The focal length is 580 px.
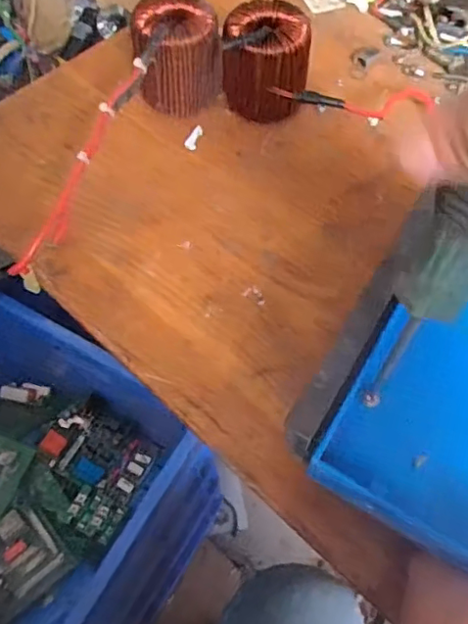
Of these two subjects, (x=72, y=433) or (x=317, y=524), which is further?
(x=72, y=433)

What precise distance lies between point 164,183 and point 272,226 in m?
0.09

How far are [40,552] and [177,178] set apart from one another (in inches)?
22.72

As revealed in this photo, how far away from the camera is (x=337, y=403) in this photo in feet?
0.86

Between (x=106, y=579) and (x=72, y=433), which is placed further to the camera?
(x=72, y=433)

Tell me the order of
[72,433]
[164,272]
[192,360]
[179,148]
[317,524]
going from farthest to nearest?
[72,433], [179,148], [164,272], [192,360], [317,524]

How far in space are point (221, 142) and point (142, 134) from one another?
2.55 inches

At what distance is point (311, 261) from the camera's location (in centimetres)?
41.2

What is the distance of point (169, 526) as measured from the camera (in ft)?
2.46

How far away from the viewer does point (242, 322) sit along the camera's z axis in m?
0.39

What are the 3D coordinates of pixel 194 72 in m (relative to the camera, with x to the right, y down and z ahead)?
(-0.029, -0.176, 0.430)

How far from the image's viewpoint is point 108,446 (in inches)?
34.31

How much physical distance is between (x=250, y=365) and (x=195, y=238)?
0.11 metres

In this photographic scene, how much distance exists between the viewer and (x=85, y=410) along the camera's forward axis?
2.917ft

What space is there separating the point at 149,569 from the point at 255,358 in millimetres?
499

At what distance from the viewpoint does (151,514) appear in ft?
2.16

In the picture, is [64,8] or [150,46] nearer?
[150,46]

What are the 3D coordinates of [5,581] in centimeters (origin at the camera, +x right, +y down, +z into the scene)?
(-29.8, 35.1, 75.3)

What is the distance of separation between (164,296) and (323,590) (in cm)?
33.0

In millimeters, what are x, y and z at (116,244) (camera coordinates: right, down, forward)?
(-84, -48, 416)

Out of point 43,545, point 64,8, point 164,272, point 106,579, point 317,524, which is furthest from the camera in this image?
point 64,8

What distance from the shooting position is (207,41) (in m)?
0.42

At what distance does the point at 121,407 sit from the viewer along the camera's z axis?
2.972 ft
